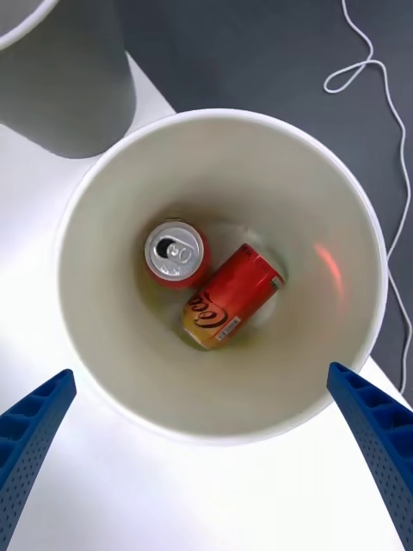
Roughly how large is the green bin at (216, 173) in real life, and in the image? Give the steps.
Real size ≈ 20.3 cm
Edges: (57, 278), (385, 270)
Apparent size = sqrt((385 - 57)^2 + (278 - 270)^2) = 328 px
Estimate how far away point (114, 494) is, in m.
0.43
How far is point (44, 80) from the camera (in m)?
0.28
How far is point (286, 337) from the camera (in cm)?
30.9
